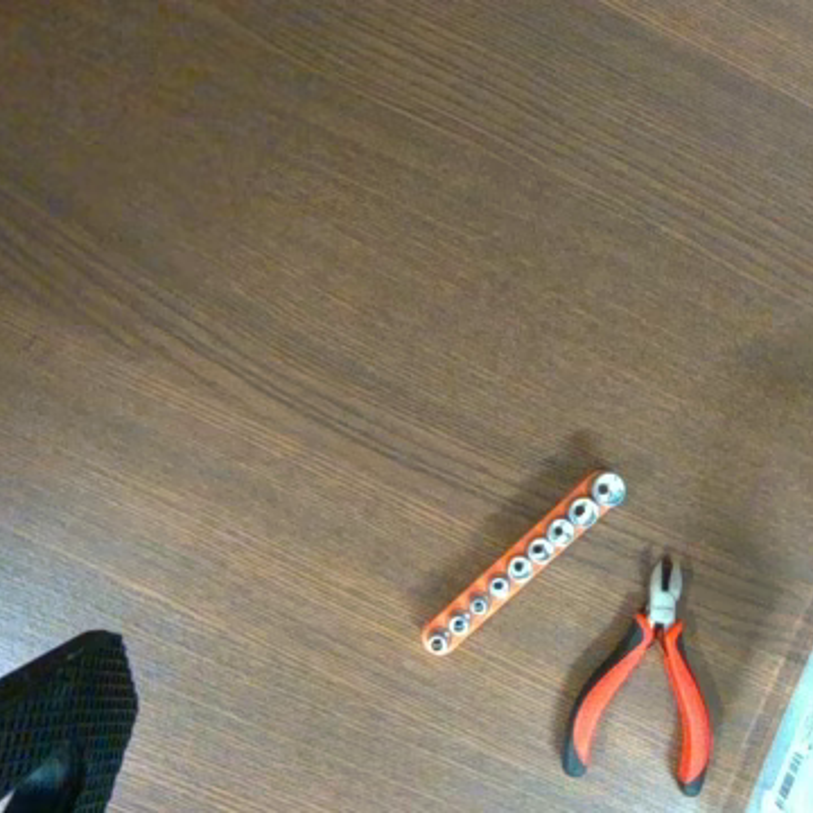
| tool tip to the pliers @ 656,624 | 0.283 m |
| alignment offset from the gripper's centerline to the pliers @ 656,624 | 0.083 m right and 0.179 m down |
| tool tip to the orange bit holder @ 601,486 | 0.270 m |
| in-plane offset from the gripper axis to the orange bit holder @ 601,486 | 0.057 m right and 0.120 m down |
